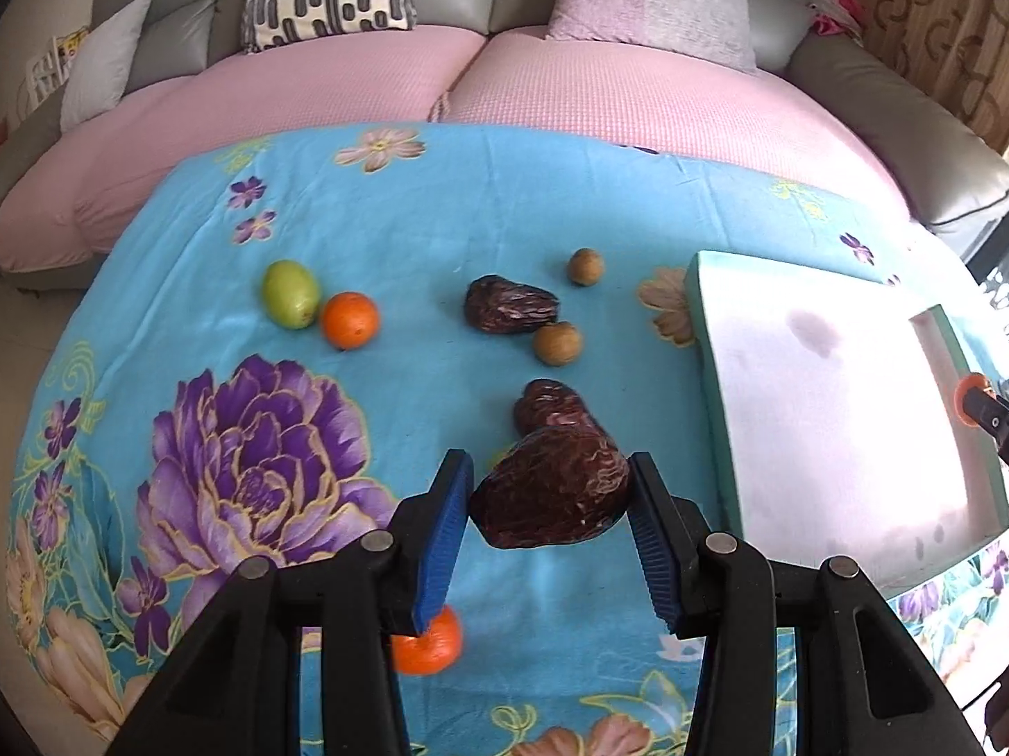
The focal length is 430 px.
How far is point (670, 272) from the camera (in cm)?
29.3
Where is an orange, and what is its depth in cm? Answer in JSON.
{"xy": [349, 318], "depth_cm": 21.8}
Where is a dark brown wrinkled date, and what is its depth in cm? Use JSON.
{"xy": [499, 306], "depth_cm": 22.8}
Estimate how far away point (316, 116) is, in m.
0.41
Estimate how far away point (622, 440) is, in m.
0.22
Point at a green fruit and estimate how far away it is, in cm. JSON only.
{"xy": [291, 290], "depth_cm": 22.1}
